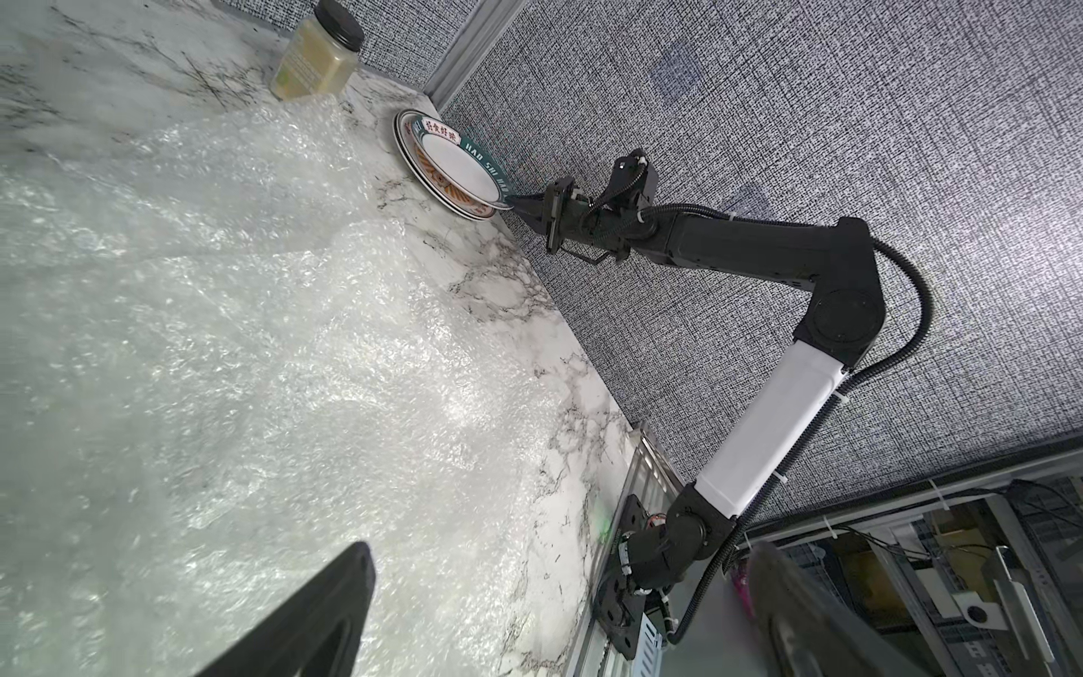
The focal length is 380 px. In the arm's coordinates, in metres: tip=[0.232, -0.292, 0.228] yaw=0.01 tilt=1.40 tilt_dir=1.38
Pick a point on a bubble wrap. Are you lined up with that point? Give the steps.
Bubble wrap: pixel (261, 403)
Going straight down, the gripper lands at: (230, 672)
Offset right in the image ≈ -0.055 m (as if seen from straight overhead; perspective puts the point's pixel right of the landing spot)
Offset up in the image ≈ 0.127 m
Image right, in the arm's axes = (cos(yaw), sin(yaw)) = (cos(0.01), sin(0.01)) = (1.000, 0.010)
Image up, in the arm's axes = (-sin(yaw), cos(yaw)) = (-0.010, 1.000)
Move = offset right · image right + offset up · image up = -0.055 · (1.000, 0.010) + 0.127 · (-0.010, 1.000) = (-0.056, 0.126) m
Goal = tip + move = (0.232, -0.292) + (-0.056, 0.126) = (0.176, -0.166) m
Distance to move = √((-0.056)² + 0.126²) = 0.138 m
Lined up (within 0.02 m)? 0.138 ≥ 0.02, so no
